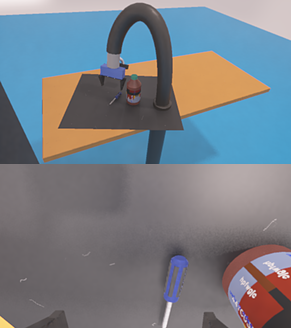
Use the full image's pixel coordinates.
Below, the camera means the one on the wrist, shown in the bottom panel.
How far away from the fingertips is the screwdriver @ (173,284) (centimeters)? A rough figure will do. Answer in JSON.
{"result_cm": 5}
